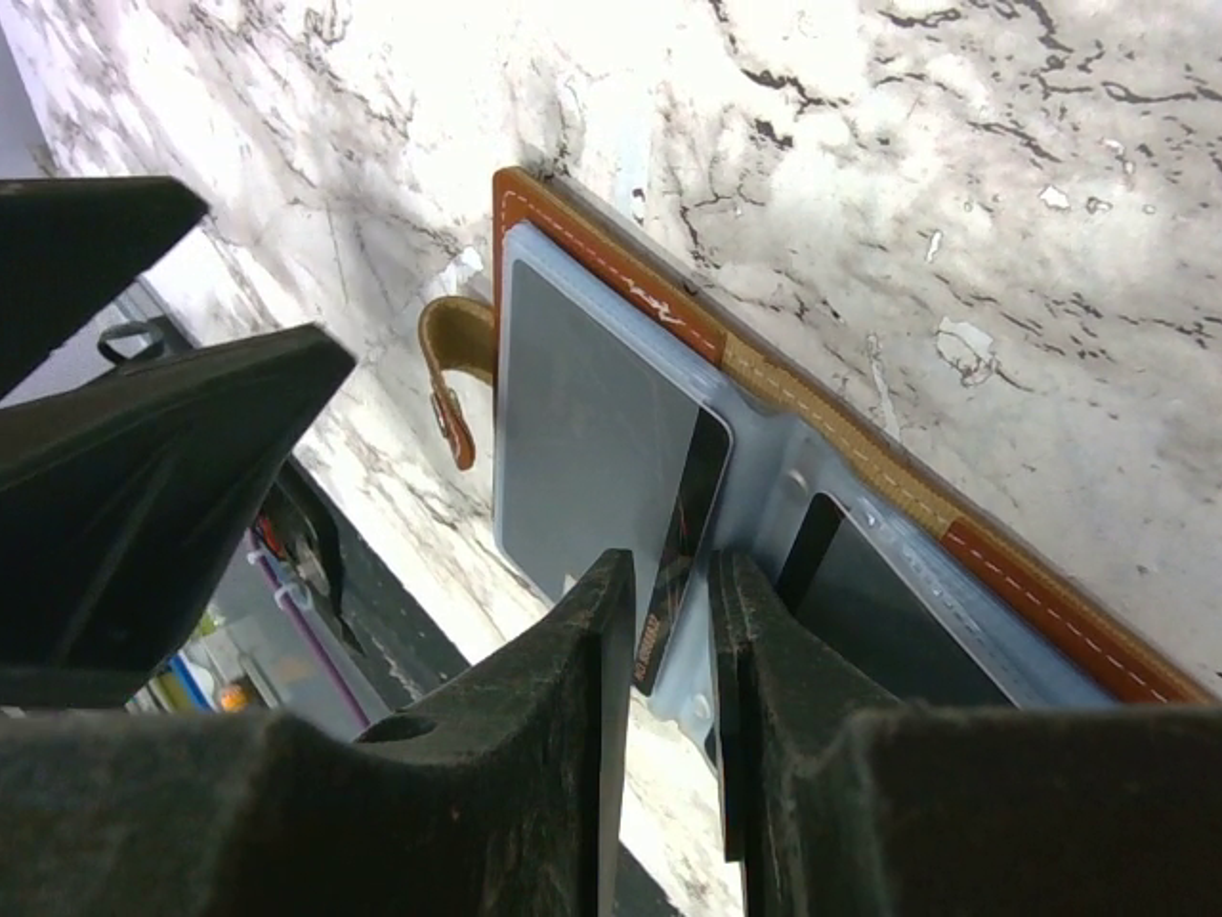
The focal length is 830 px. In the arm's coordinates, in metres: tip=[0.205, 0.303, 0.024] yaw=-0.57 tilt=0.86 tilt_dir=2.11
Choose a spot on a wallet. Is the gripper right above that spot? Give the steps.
Wallet: at (680, 447)
Spot straight below the gripper: (682, 561)
Gap right in the image: about 0.001 m
Gap up in the image: about 0.024 m
Image right, in the arm's axes = (cos(yaw), sin(yaw)) = (cos(-0.57), sin(-0.57)) = (0.842, -0.540)
Image up, in the arm's axes = (-sin(yaw), cos(yaw)) = (0.540, 0.842)
Move = gap right * image right + gap up * image up = 0.001 * (0.842, -0.540) + 0.024 * (0.540, 0.842) = (0.014, 0.020) m
Goal = tip + move = (0.205, 0.303) + (0.014, 0.020) = (0.219, 0.323) m
Length of the move = sqrt(0.014^2 + 0.020^2) = 0.024 m
Lined up (within 0.02 m)? 0.024 >= 0.02, so no
